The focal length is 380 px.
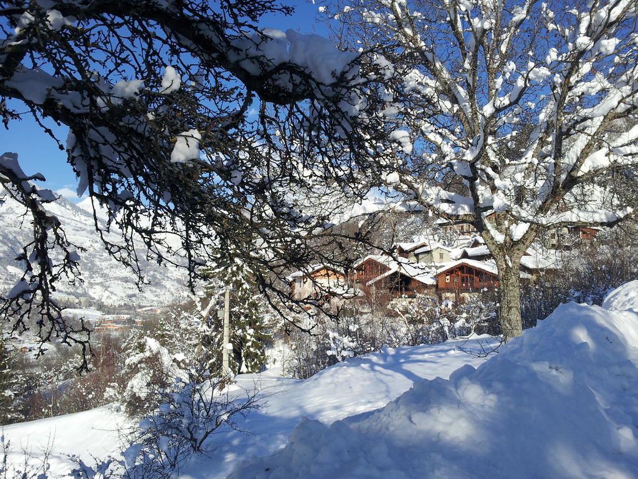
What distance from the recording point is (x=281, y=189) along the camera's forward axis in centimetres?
436

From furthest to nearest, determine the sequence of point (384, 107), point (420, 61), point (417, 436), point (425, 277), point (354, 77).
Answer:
1. point (425, 277)
2. point (420, 61)
3. point (384, 107)
4. point (354, 77)
5. point (417, 436)

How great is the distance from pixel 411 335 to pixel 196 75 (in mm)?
18733

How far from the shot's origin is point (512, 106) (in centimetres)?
796

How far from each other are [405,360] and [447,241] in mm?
3557

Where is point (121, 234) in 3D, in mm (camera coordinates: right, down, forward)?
(-1745, -47, 3340)

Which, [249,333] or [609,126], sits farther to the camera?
[249,333]

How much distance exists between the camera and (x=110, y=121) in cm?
236

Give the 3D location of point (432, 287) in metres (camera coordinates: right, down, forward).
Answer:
(7.58, 3.18, 25.17)

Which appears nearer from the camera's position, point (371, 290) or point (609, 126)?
point (609, 126)

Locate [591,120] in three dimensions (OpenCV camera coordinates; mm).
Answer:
(4970, -2176, 6883)

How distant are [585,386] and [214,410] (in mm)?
7310

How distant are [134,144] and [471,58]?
7506mm

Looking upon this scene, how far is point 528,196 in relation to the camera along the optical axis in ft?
26.4

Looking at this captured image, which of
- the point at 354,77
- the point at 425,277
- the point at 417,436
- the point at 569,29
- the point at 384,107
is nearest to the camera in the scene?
the point at 417,436

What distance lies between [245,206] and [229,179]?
0.45 m

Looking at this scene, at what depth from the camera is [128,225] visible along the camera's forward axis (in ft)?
10.7

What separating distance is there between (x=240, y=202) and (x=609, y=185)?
24.9ft

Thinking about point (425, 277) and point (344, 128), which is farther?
point (425, 277)

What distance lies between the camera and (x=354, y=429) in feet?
8.49

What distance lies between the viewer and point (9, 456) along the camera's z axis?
14711 millimetres

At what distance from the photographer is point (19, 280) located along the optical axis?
3057mm

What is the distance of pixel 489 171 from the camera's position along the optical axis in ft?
23.3
